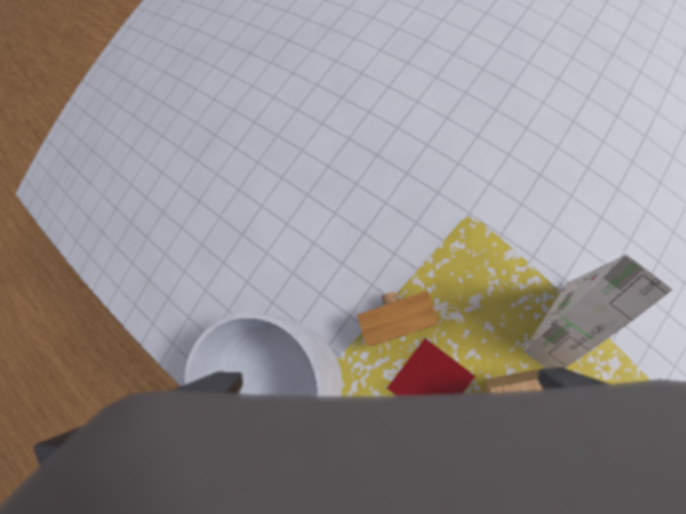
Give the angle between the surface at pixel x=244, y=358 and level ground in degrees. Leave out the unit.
0
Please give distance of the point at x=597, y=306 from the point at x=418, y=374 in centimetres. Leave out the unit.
18.8
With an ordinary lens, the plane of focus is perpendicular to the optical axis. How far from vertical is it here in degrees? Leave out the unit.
73
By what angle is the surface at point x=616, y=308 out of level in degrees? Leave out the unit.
64
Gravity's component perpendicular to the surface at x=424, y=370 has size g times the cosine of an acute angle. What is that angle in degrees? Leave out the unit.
0
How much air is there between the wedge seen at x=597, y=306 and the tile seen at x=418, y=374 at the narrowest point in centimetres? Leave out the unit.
5.1
